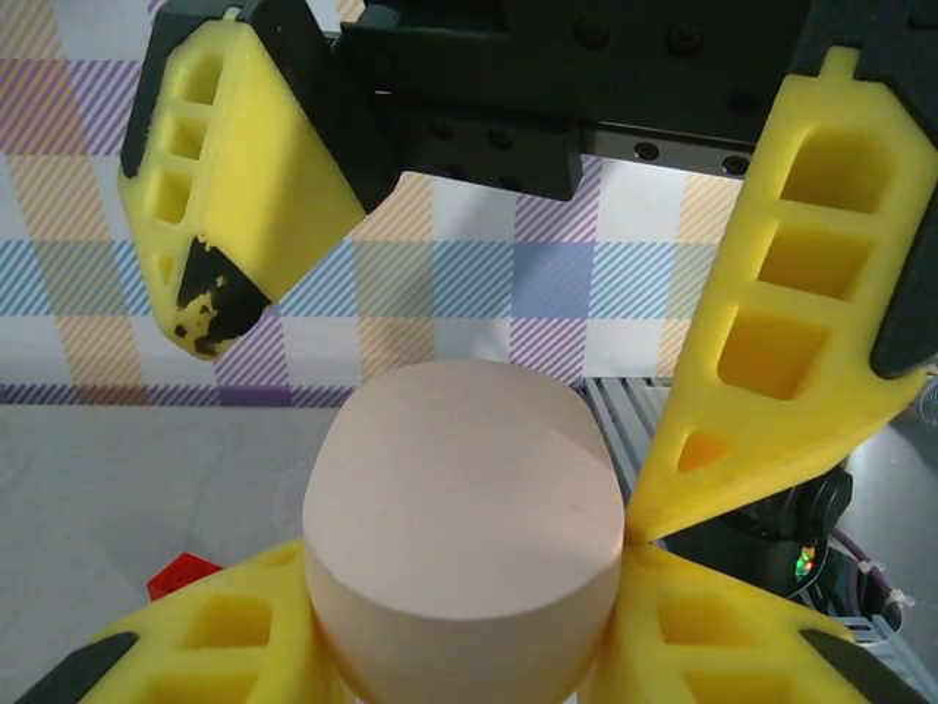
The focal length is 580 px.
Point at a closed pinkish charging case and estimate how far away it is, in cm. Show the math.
Position in the image: (462, 514)
Endpoints: (304, 532), (622, 532)
Size in the image = 622 - 304 = 318 px
True size ~ 3.6 cm
Distance = focal length * true size / size in the image = 580 * 3.6 / 318 = 6.6 cm
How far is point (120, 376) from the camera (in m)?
0.69
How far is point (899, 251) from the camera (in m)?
0.07
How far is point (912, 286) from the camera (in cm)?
6.4
